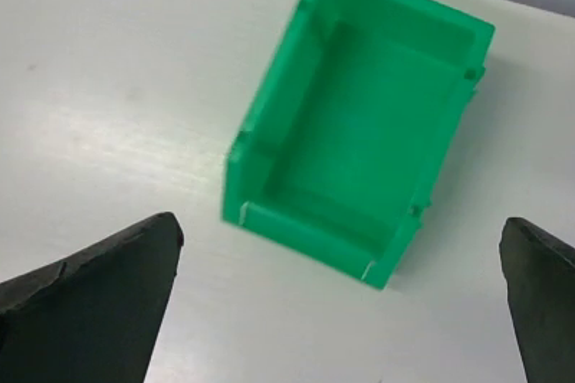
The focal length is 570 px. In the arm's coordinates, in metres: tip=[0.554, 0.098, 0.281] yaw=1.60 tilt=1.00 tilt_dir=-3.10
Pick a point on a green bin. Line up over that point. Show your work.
Green bin: pixel (361, 131)
Where the gripper would land: (362, 229)
Error right in the image ≈ -0.001 m
Error up in the image ≈ 0.071 m
Image right, in the arm's axes = (cos(yaw), sin(yaw)) = (cos(1.60), sin(1.60)) = (-0.029, 1.000)
Image up, in the arm's axes = (-sin(yaw), cos(yaw)) = (-1.000, -0.029)
Move = error right · image right + error up · image up = -0.001 · (-0.029, 1.000) + 0.071 · (-1.000, -0.029) = (-0.071, -0.003) m
Target = tip + move = (0.554, 0.098) + (-0.071, -0.003) = (0.483, 0.095) m
Distance to move = √((-0.071)² + (-0.003)²) = 0.071 m
Already lined up (within 0.02 m)? 0.071 ≥ 0.02, so no
